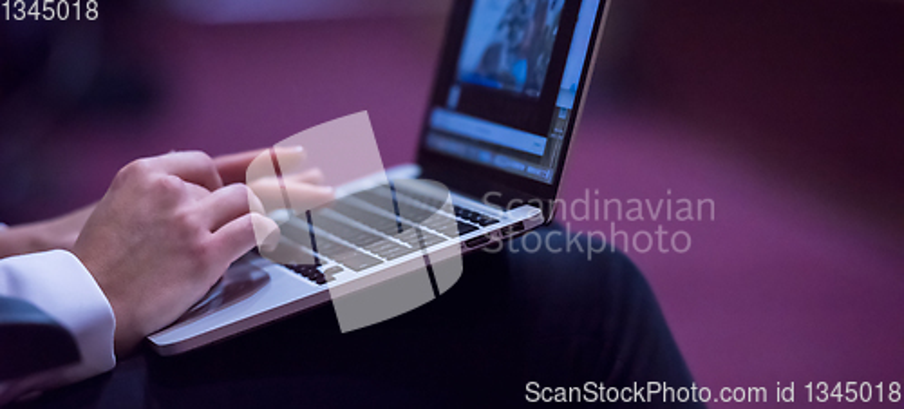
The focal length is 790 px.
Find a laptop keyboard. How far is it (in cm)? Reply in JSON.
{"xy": [375, 230], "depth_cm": 38.6}
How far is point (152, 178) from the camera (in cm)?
33.8
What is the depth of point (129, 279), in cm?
31.5
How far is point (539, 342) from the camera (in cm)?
35.7
